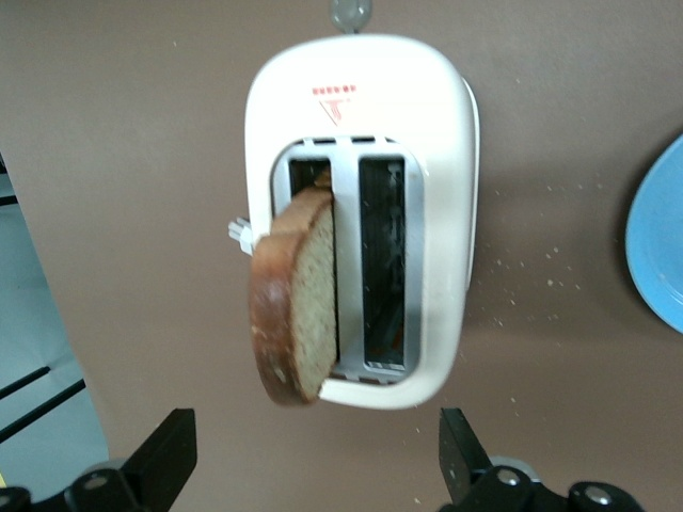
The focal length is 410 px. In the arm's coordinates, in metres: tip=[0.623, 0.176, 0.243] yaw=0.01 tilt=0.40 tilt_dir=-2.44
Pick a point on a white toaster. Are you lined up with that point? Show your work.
White toaster: at (376, 109)
Spot straight below the gripper: (380, 306)
Gap right in the image ≈ 0.000 m
Gap up in the image ≈ 0.116 m
Image right, in the arm's axes = (cos(yaw), sin(yaw)) = (cos(0.01), sin(0.01)) = (1.000, 0.010)
Image up, in the arm's axes = (-sin(yaw), cos(yaw)) = (-0.010, 1.000)
Move = gap right · image right + gap up · image up = 0.000 · (1.000, 0.010) + 0.116 · (-0.010, 1.000) = (-0.001, 0.116) m
New position = tip + move = (0.623, 0.176) + (-0.001, 0.116) = (0.622, 0.292) m
Length of the move = √((-0.001)² + 0.116²) = 0.116 m
Lined up (within 0.02 m)? 0.116 ≥ 0.02, so no
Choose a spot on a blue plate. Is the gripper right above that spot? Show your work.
Blue plate: at (655, 218)
Spot straight below the gripper: (380, 306)
Gap right in the image ≈ 0.184 m
Gap up in the image ≈ 0.035 m
Image right, in the arm's axes = (cos(yaw), sin(yaw)) = (cos(0.01), sin(0.01)) = (1.000, 0.010)
Image up, in the arm's axes = (-sin(yaw), cos(yaw)) = (-0.010, 1.000)
Move = gap right · image right + gap up · image up = 0.184 · (1.000, 0.010) + 0.035 · (-0.010, 1.000) = (0.184, 0.037) m
New position = tip + move = (0.623, 0.176) + (0.184, 0.037) = (0.807, 0.213) m
Length of the move = √(0.184² + 0.037²) = 0.188 m
Lined up (within 0.02 m)? 0.188 ≥ 0.02, so no
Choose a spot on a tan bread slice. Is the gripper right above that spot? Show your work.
Tan bread slice: at (292, 306)
Spot straight below the gripper: (380, 306)
Gap right in the image ≈ -0.022 m
Gap up in the image ≈ 0.033 m
Image right, in the arm's axes = (cos(yaw), sin(yaw)) = (cos(0.01), sin(0.01)) = (1.000, 0.010)
Image up, in the arm's axes = (-sin(yaw), cos(yaw)) = (-0.010, 1.000)
Move = gap right · image right + gap up · image up = -0.022 · (1.000, 0.010) + 0.033 · (-0.010, 1.000) = (-0.022, 0.033) m
New position = tip + move = (0.623, 0.176) + (-0.022, 0.033) = (0.601, 0.209) m
Length of the move = √((-0.022)² + 0.033²) = 0.040 m
Lined up (within 0.02 m)? 0.040 ≥ 0.02, so no
